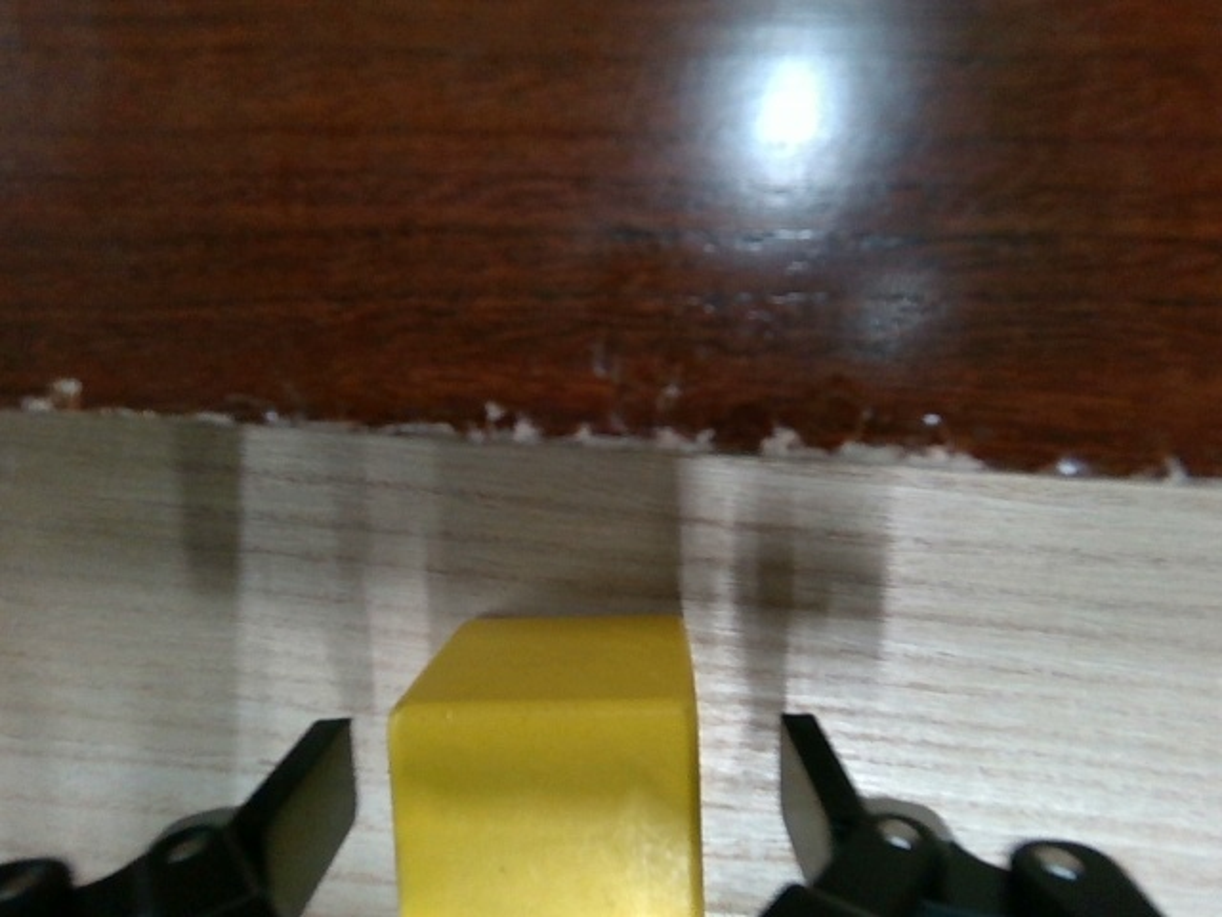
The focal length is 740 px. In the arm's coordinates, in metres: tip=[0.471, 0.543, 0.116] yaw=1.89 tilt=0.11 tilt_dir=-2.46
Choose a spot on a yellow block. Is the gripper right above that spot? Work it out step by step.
Yellow block: at (545, 772)
Spot straight below the gripper: (566, 730)
Gap right in the picture ~ 0.002 m
Gap up in the picture ~ 0.012 m (measured in the arm's xy plane; from this camera angle, the point appears below the landing spot)
Picture right, in the arm's axes = (cos(yaw), sin(yaw)) = (cos(1.89), sin(1.89)) = (-0.314, 0.949)
Picture up, in the arm's axes = (-sin(yaw), cos(yaw)) = (-0.949, -0.314)
Move = gap right * picture right + gap up * picture up = 0.002 * (-0.314, 0.949) + 0.012 * (-0.949, -0.314) = (-0.012, -0.002) m
Goal = tip + move = (0.471, 0.543) + (-0.012, -0.002) = (0.459, 0.541) m
Length of the move = sqrt((-0.012)**2 + (-0.002)**2) = 0.012 m
Lined up (within 0.02 m)? 0.012 < 0.02, so yes
